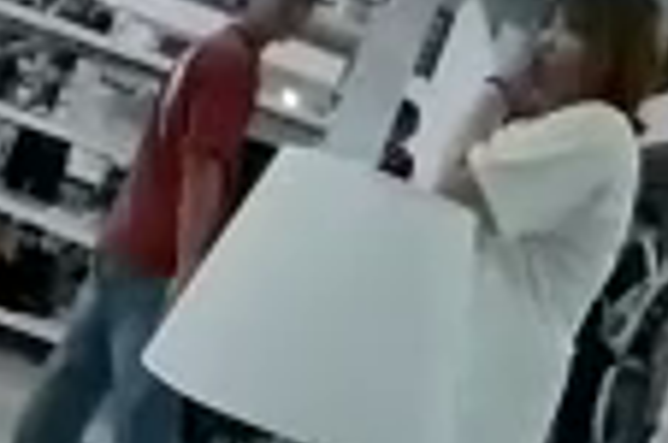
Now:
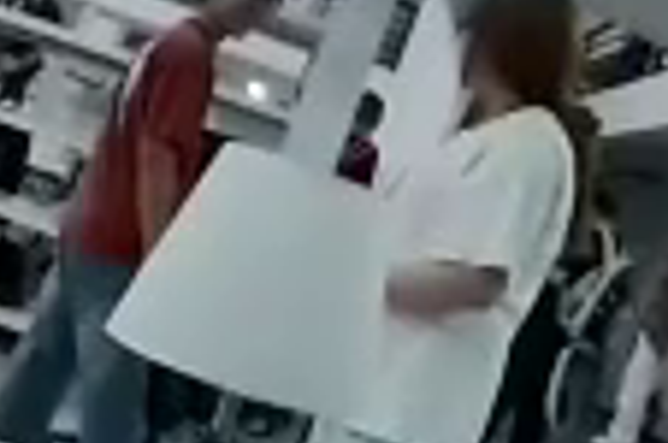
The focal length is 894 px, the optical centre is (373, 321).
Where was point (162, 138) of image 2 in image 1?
[205, 147]
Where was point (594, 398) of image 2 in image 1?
[640, 414]
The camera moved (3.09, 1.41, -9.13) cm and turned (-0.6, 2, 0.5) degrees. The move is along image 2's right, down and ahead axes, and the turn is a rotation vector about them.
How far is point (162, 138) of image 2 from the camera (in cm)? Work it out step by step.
In image 1: (205, 147)
Lens distortion: small
Corrected for the turn = (205, 147) rotated by (0.6, -2, -0.5) degrees = (171, 138)
Disparity in x = 171 - 162 = 9 px, too small to triangulate
Depth: about 208.5 cm
